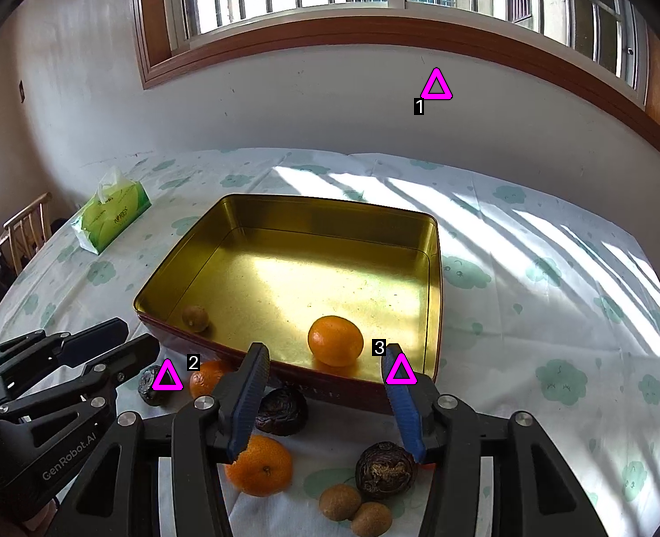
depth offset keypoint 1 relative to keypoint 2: 25.6 cm.
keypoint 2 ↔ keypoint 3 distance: 17.9 cm.
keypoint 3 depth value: 9.4 cm.
